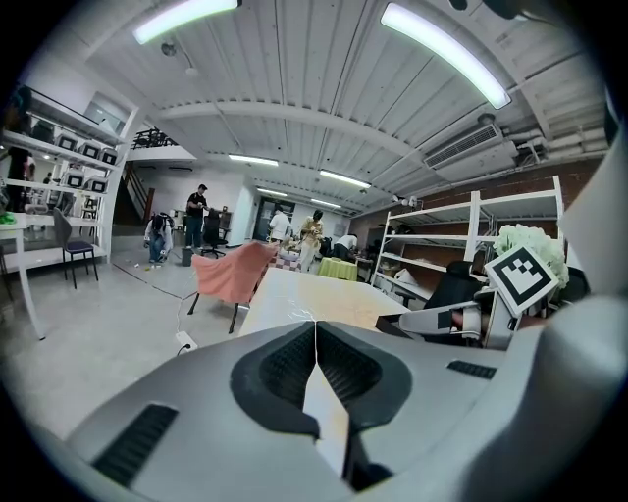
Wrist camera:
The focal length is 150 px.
How far does point <271, 303> lie from the point of view of this shot? Report lengths in m.
0.39 m

Give the pixel coordinates of a pink-draped chair.
<231, 276>

